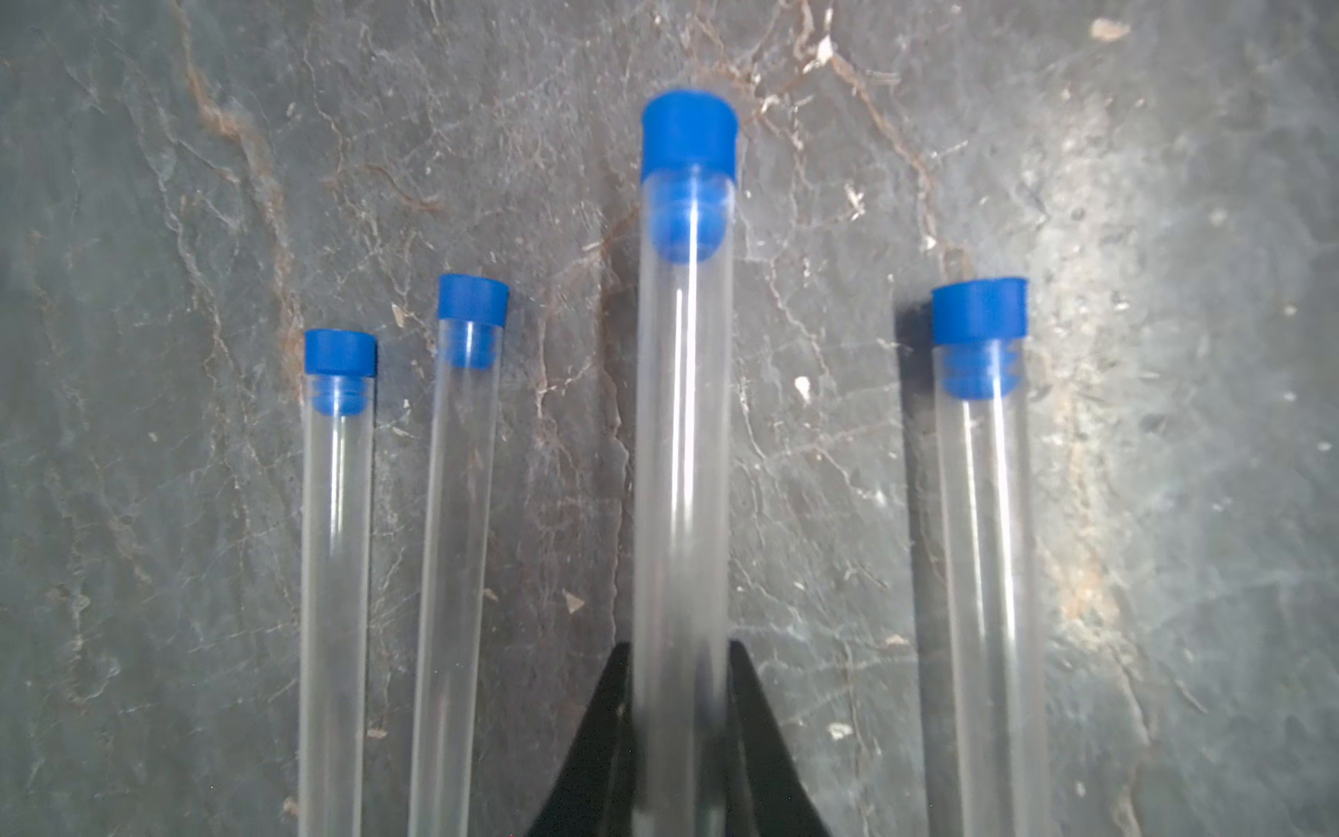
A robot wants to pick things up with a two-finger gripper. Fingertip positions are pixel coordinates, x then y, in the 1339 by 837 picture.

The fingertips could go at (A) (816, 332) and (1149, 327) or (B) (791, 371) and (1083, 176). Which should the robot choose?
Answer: A

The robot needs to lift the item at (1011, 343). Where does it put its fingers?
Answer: [[874, 352], [1081, 338]]

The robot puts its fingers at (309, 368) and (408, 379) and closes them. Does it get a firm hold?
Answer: Yes

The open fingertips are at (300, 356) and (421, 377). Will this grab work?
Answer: Yes

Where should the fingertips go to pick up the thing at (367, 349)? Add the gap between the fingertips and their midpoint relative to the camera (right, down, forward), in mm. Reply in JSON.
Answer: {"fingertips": [[284, 352], [438, 397]], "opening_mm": 55, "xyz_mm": [-90, -9, 131]}

